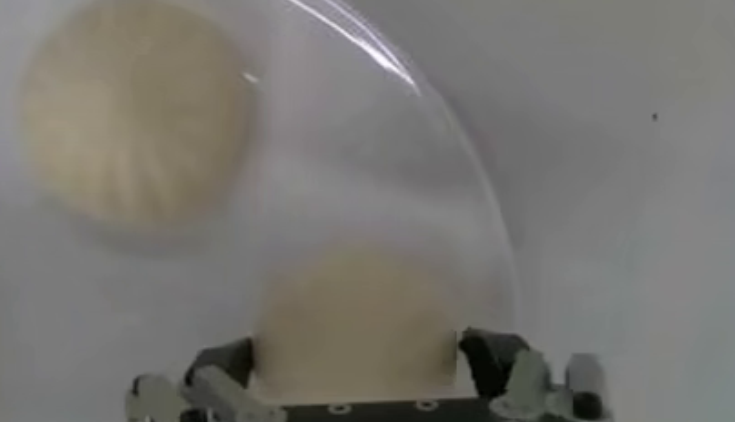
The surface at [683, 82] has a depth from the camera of 12.0 inches.
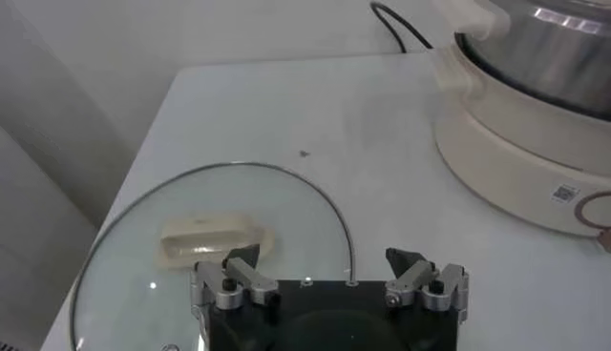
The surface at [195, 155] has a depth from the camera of 17.9 inches.
